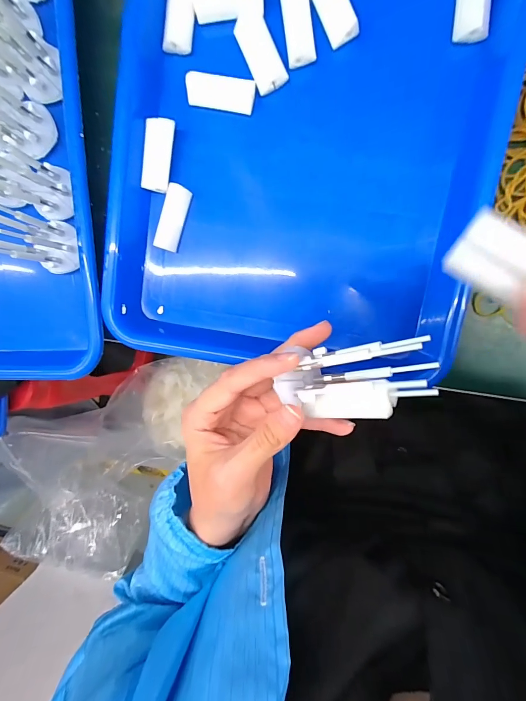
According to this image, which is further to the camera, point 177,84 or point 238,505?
point 177,84

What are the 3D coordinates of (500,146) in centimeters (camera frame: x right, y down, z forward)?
(14.3, -12.3, 20.1)

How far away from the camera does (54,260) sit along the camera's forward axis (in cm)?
25.3

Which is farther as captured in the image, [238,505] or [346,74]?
[346,74]

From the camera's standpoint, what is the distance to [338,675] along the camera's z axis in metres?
0.147

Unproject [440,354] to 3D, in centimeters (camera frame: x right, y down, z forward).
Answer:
(12.0, 0.3, 22.7)

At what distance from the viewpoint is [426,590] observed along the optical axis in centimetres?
17.8

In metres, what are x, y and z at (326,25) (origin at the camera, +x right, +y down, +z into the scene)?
(0.042, -0.213, 0.219)

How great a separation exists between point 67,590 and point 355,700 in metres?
1.128

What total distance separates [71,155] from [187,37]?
0.114 metres

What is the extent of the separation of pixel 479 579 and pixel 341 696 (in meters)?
0.103

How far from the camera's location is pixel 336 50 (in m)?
0.223

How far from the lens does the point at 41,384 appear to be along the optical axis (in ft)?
2.058

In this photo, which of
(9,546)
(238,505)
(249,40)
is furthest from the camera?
(9,546)

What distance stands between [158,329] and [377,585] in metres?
0.221

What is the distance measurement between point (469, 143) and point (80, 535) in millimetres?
1274

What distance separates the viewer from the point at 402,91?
8.91 inches

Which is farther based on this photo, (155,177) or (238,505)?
(155,177)

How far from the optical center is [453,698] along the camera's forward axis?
14.1cm

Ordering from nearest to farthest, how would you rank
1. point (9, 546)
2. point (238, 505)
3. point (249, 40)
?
1. point (238, 505)
2. point (249, 40)
3. point (9, 546)

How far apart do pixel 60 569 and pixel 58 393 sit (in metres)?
0.635

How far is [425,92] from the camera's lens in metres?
0.223

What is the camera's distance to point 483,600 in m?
0.178
